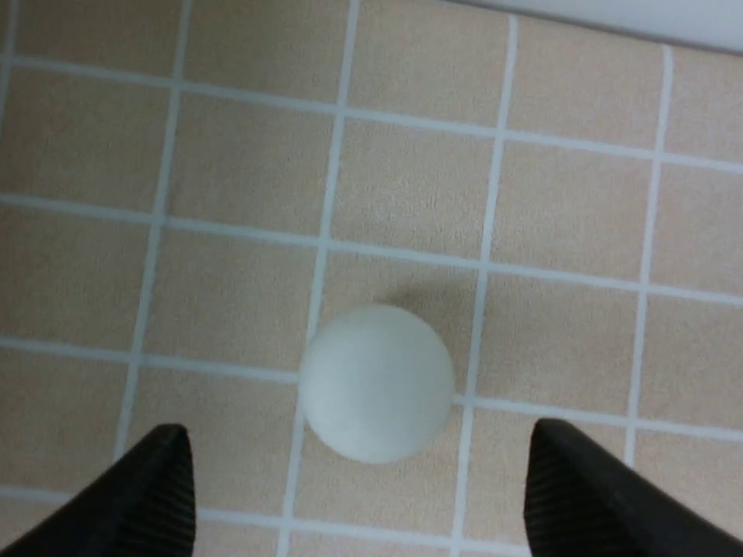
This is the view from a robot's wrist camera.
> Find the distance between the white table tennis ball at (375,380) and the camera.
~163 millimetres.
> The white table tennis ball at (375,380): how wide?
~37 millimetres.
